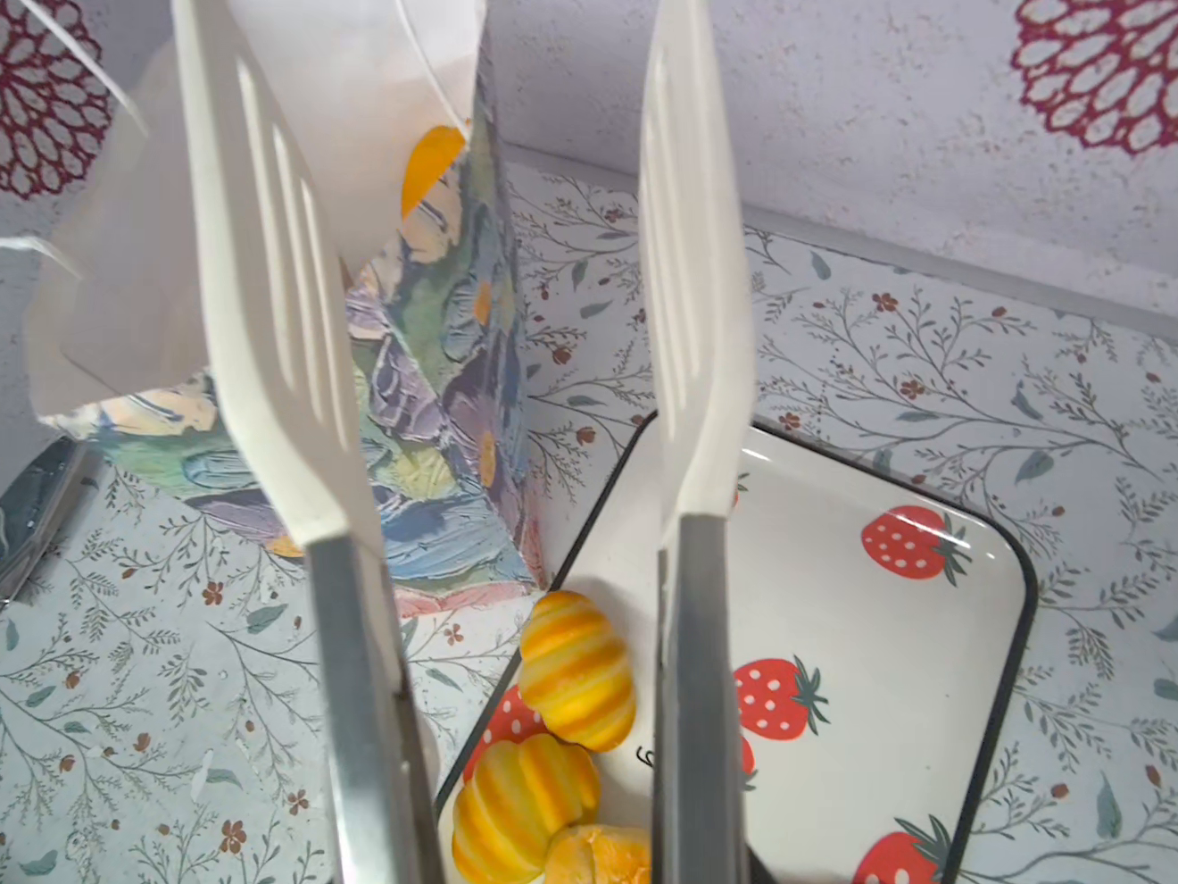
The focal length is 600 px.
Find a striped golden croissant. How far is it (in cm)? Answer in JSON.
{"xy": [574, 679], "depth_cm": 34.1}
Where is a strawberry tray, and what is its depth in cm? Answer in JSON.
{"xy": [877, 634], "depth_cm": 37.7}
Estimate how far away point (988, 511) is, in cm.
39.9
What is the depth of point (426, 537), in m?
0.314
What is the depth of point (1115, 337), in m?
0.431
